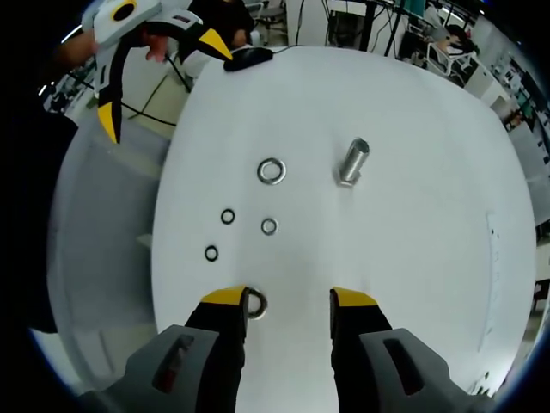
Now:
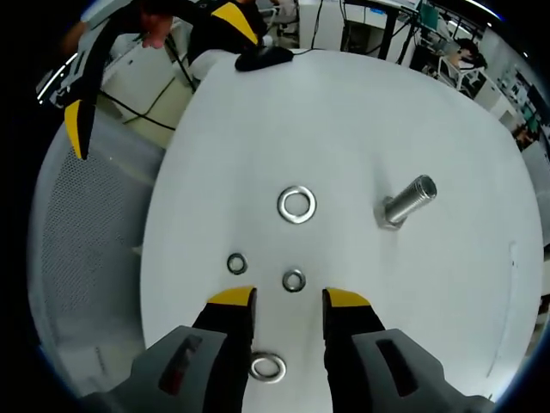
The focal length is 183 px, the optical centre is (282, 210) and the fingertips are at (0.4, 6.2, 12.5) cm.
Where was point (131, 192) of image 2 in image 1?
[137, 182]
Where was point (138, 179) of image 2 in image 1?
[144, 170]
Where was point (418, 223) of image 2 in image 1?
[375, 182]
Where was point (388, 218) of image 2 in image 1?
[343, 177]
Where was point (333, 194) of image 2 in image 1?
[301, 163]
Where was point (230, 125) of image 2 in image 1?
[221, 118]
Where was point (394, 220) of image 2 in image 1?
[348, 178]
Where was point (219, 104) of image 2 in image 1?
[212, 101]
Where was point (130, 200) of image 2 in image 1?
[136, 189]
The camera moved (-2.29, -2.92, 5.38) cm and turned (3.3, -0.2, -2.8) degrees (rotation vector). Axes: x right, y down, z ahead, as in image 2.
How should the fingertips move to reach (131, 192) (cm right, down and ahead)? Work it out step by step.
Match in image 1: (137, 182)
Lens distortion: too large to triangulate
Depth by eye ≈ 16.6 cm
Right of the camera ≈ -18.5 cm
Down from the camera ≈ -2.2 cm
From the fingertips = (right, down, depth) − fingertips = (-18.5, -2.2, 16.6) − (0.4, 6.2, 12.5) = (-18.9, -8.4, 4.1) cm
Between the fingers? no
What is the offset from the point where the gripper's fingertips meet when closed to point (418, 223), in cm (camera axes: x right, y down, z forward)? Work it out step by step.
Match in image 1: (375, 182)
Lens distortion: too large to triangulate
Depth by eye ≈ 14.9 cm
Right of the camera ≈ 14.1 cm
Down from the camera ≈ 1.3 cm
From the fingertips = (right, down, depth) − fingertips = (14.1, 1.3, 14.9) − (0.4, 6.2, 12.5) = (13.7, -4.9, 2.4) cm
Between the fingers? no
